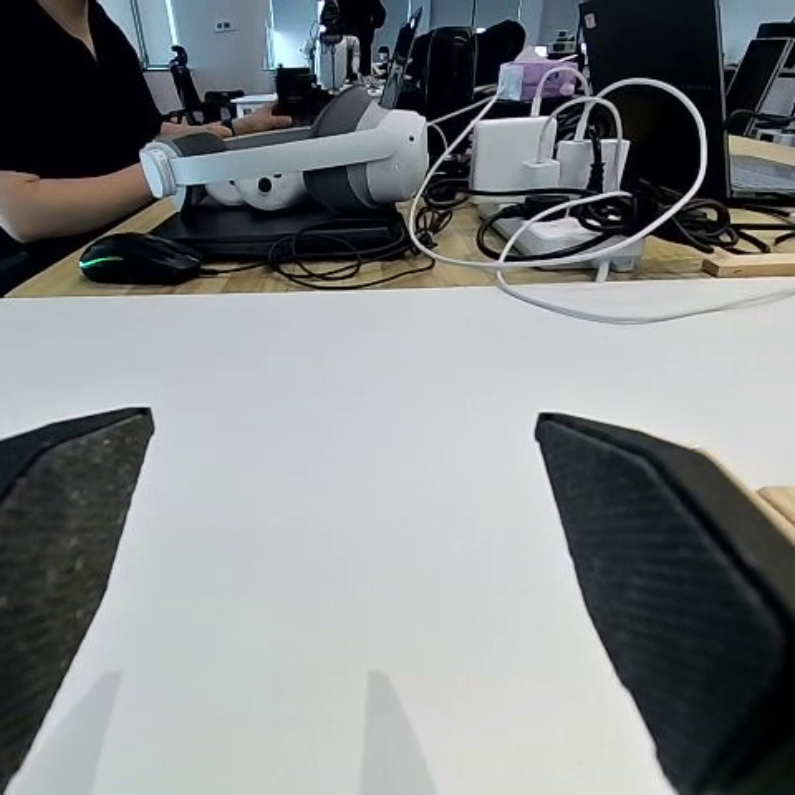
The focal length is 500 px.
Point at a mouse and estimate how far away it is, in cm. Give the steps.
Position in the image: (128, 257)
Opposite edges: (80, 259), (201, 259)
Size in pixels = 201 − 80 = 121 px
True size ≈ 11.6 cm
Distance from the camera = focal length × true size ÷ size in pixels = 500 × 11.6 ÷ 121 = 47.9 cm
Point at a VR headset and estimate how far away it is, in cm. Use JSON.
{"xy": [360, 161], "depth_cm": 48.8}
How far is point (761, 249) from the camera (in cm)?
47.4
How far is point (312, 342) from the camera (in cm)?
34.4
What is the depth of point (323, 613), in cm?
16.9
